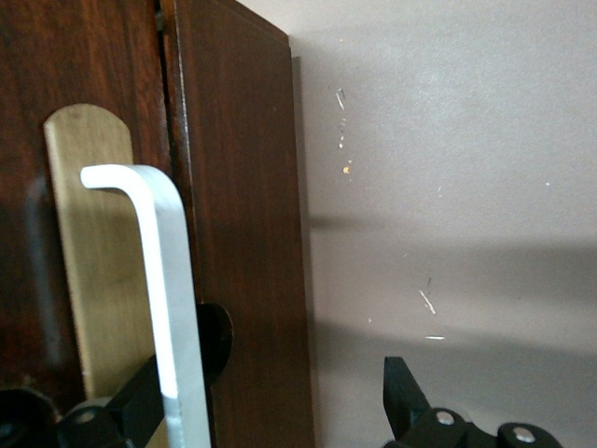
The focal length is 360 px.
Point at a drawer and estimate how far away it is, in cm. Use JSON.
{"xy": [93, 186], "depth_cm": 12.0}
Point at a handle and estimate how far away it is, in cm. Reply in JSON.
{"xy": [168, 308], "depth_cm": 11.5}
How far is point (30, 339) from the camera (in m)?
0.109
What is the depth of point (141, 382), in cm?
12.7
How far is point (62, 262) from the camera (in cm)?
11.7
